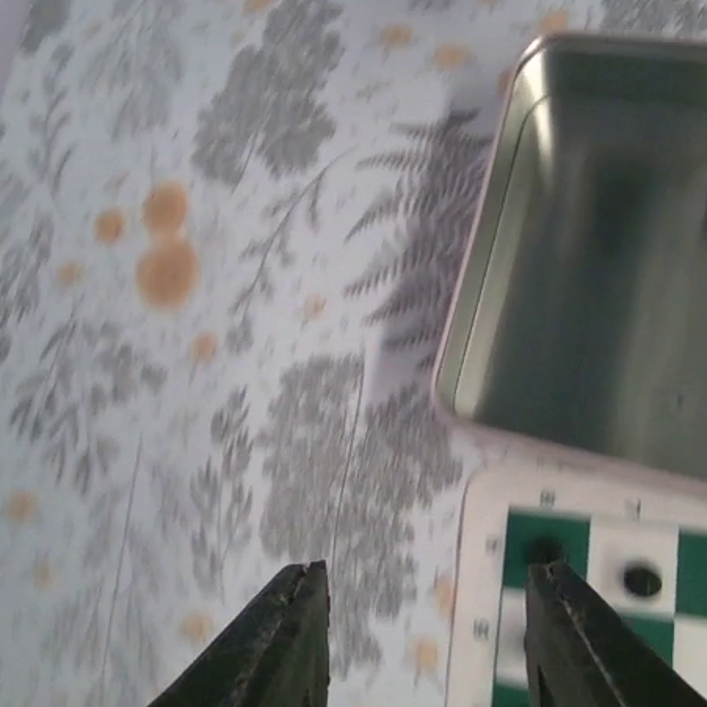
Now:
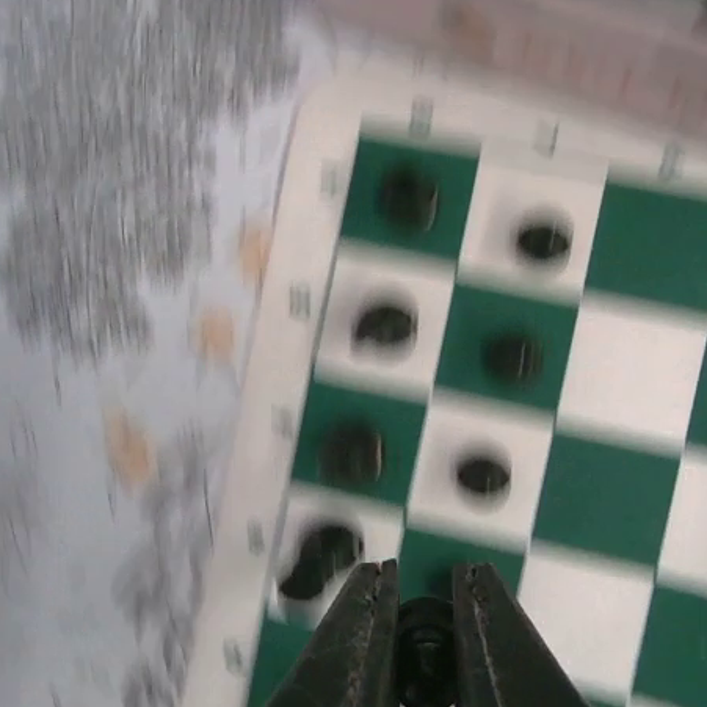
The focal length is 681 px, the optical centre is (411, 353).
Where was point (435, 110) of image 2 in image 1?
[556, 497]
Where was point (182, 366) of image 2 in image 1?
[403, 678]
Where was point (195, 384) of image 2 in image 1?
[413, 691]
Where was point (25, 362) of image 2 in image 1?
hidden
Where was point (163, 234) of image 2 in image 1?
[383, 585]
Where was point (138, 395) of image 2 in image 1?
[375, 700]
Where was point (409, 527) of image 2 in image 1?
out of view
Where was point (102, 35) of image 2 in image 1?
[333, 453]
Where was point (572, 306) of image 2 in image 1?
[669, 624]
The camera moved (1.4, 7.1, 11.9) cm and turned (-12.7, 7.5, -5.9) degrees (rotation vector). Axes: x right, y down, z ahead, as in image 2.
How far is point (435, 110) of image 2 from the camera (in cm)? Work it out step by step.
In image 1: (556, 497)
Lens distortion: small
Without the rotation = (556, 497) rotated by (12.7, -7.5, 5.9) degrees = (455, 352)
Shift in y = 352 - 110 = 242 px
Pixels from centre = 352 - 353 = -1 px
Depth = (focal length × move down - pixels from centre × move ahead) / shift = (681 × 7.1 - (-1) × 11.9) / 242 = (4835.1 - (-11.9)) / 242 = 4847 / 242 = 20.0 cm
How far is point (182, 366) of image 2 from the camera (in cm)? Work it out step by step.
In image 1: (403, 678)
Lens distortion: small
Without the rotation = (403, 678) rotated by (12.7, -7.5, 5.9) degrees = (293, 504)
Shift in y = 504 - 366 = 138 px
Pixels from centre = 504 - 353 = 151 px
Depth = (focal length × move down - pixels from centre × move ahead) / shift = (681 × 7.1 - 151 × 11.9) / 138 = (4835.1 - 1796.9) / 138 = 3038.2 / 138 = 22.0 cm
